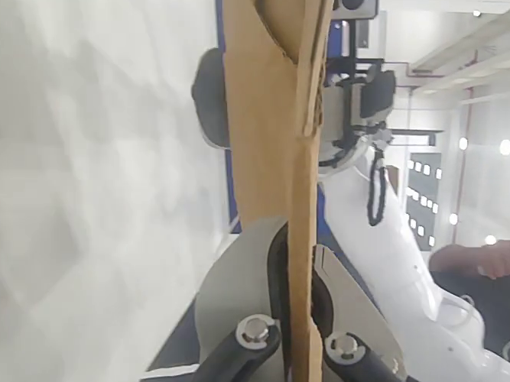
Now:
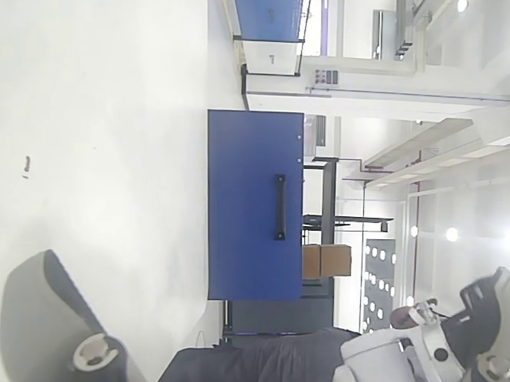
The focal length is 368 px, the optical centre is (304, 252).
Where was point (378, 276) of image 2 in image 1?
[421, 192]
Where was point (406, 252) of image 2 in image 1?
[452, 167]
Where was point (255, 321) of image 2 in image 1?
hidden
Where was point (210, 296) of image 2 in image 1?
[232, 232]
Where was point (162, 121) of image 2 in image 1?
out of view
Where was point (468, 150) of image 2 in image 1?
out of view
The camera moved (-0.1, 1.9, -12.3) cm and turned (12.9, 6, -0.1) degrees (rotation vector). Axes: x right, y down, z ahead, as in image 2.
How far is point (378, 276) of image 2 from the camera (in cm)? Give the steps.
Match in image 1: (421, 192)
Lens distortion: small
Without the rotation = (421, 192) rotated by (-12.9, -6, 0.1) degrees = (379, 276)
Shift in x = 379 − 378 = 1 px, too small to triangulate
Depth ≈ 697.9 cm
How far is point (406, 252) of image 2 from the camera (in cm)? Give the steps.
Match in image 1: (452, 167)
Lens distortion: small
Without the rotation = (452, 167) rotated by (-12.9, -6, 0.1) degrees = (406, 253)
Shift in y = 253 − 252 = 1 px, too small to triangulate
Depth ≈ 757.4 cm
